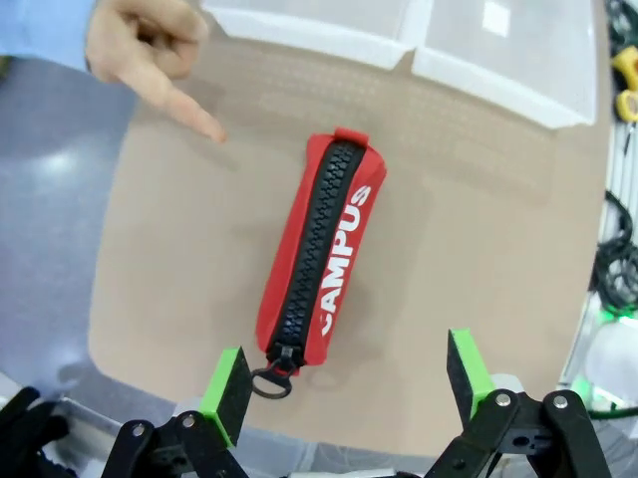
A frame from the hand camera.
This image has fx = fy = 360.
> farther from camera: point 331,437 or the red pouch at 319,263?
point 331,437
> farther from camera: point 169,162 or point 77,72?
point 77,72
> farther from camera: point 106,150 or point 385,282?
point 106,150
